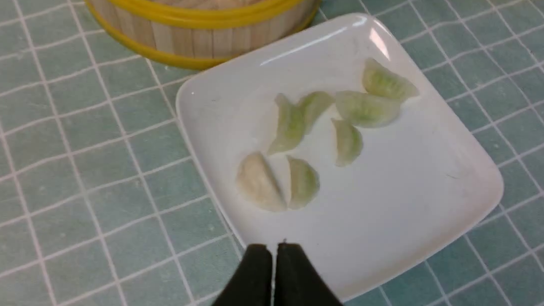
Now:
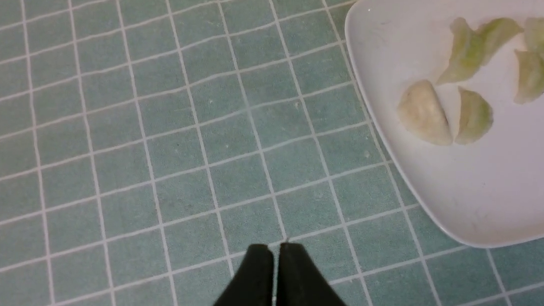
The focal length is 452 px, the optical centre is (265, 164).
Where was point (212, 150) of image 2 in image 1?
[46, 241]
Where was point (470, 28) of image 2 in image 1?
[290, 103]
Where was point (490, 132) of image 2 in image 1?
[318, 195]
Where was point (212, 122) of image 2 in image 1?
[45, 211]
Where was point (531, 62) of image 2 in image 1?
[344, 130]
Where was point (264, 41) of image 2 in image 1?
[98, 121]
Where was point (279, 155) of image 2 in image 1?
[121, 239]
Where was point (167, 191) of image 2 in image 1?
out of view
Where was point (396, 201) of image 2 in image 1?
hidden
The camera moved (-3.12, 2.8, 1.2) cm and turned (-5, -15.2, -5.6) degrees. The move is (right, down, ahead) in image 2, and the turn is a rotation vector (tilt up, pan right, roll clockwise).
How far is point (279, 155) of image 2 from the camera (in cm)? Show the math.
Match in image 1: (121, 239)
Lens distortion: small
Without the rotation = (121, 239) rotated by (5, 15.2, 5.6) degrees = (242, 188)
Shift in x = 242 − 279 = -37 px
Pixels from centre = 242 − 265 = -23 px
Depth = (focal length × move right − pixels from centre × move ahead) / shift = (452 × (-3.12) − (-23) × 1.2) / (-37) = (-1410.24 − (-27.6)) / (-37) = -1382.64 / (-37) = 37.4 cm
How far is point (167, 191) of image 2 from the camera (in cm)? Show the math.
Match in image 1: out of view, so can't triangulate
Estimated depth ≈ 38.0 cm
